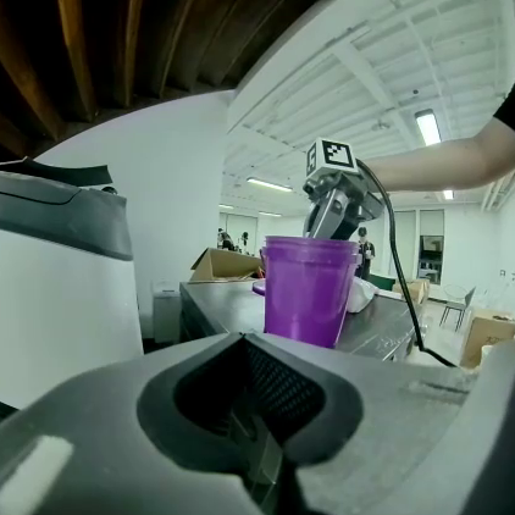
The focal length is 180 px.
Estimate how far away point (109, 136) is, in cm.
111.4
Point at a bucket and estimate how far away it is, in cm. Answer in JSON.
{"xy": [309, 273], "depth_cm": 24.2}
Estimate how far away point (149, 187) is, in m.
1.349
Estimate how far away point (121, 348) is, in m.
0.221
